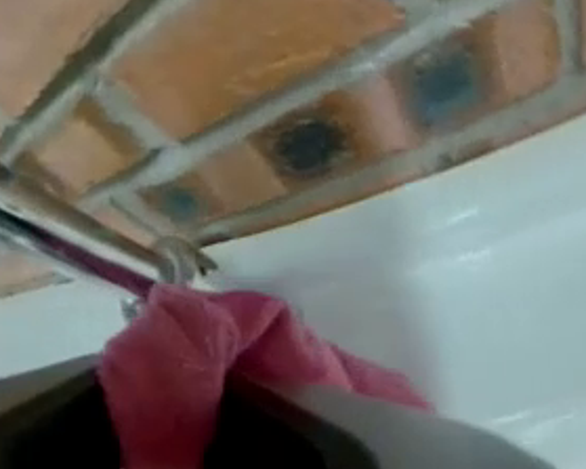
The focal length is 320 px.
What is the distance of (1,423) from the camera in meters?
0.042

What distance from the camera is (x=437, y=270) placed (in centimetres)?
17.4

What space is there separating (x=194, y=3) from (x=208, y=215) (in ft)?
0.405

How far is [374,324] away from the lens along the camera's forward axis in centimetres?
18.2

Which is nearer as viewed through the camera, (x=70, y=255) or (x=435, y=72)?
(x=70, y=255)

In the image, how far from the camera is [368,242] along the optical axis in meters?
0.186

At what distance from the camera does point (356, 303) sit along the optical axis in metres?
0.187

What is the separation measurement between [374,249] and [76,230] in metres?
0.151

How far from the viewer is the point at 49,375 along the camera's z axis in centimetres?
6.7

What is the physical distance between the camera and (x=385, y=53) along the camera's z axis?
11.7 centimetres

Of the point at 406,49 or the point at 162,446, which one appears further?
the point at 406,49

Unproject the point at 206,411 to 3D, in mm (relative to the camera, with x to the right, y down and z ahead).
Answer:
(-21, 51, 84)

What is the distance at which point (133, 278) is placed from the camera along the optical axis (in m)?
0.116

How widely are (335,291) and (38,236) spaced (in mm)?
157

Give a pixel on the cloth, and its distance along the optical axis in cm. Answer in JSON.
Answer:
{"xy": [177, 430], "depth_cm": 8.0}

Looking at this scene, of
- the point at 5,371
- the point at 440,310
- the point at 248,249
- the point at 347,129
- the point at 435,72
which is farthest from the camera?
the point at 5,371

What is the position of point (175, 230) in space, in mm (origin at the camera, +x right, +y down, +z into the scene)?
(-77, -2, 201)
